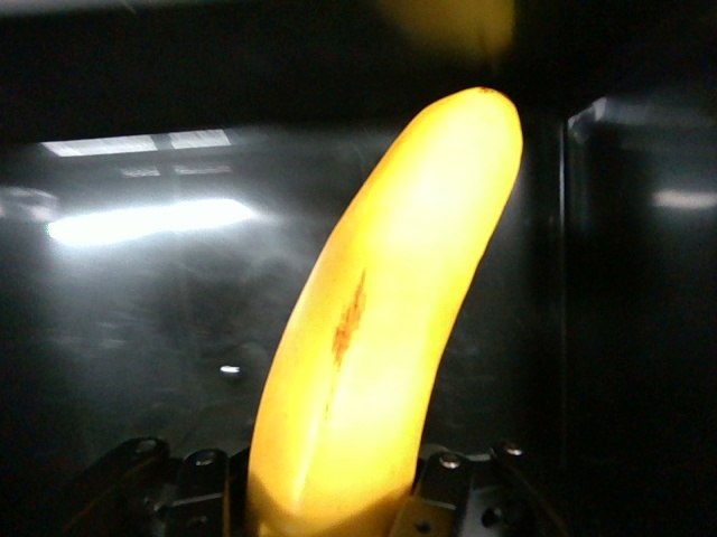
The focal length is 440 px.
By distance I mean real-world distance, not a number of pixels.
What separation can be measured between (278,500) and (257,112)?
0.460 feet

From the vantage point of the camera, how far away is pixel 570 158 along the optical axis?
179 mm

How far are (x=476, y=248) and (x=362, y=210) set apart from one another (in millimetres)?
33

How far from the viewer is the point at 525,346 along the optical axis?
190mm

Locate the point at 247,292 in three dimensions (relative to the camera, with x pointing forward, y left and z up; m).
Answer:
(0.195, 0.052, -0.009)

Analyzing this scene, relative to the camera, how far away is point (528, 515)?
0.102 m

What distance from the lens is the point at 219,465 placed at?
0.116 meters

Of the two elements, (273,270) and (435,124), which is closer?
(435,124)

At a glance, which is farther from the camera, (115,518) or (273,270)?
(273,270)

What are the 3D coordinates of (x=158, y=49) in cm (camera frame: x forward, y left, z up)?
(12.2, 5.8, 6.4)

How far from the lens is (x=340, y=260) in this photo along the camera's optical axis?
0.358 feet

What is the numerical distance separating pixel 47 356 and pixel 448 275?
19.9cm

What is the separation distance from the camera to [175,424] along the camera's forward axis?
0.203 meters

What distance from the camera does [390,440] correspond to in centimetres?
10.1

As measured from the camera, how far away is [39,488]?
8.31 inches

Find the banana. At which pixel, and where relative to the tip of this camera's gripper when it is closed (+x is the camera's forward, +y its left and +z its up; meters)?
[381,337], offset (-0.061, -0.015, 0.047)

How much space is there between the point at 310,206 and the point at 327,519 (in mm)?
127
